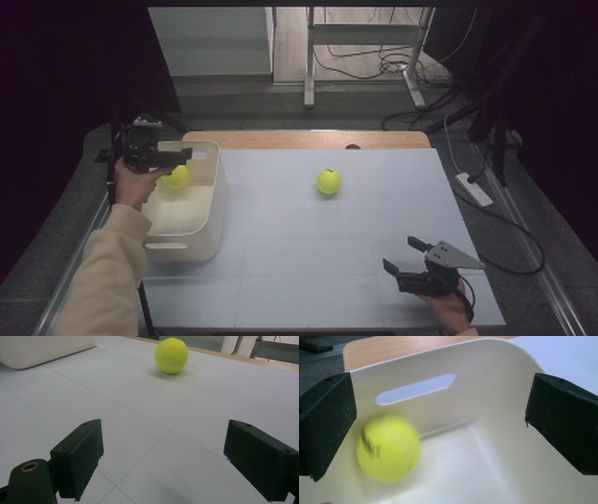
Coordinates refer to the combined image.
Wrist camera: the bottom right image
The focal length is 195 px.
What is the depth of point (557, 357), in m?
0.34
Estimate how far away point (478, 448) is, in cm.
26.0
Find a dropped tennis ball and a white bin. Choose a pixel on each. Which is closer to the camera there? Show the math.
Dropped tennis ball: pixel (388, 448), depth ~ 20.7 cm
White bin: pixel (490, 367), depth ~ 18.6 cm
Depths: 18.6 < 20.7
Closer: white bin
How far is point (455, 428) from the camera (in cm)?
27.3
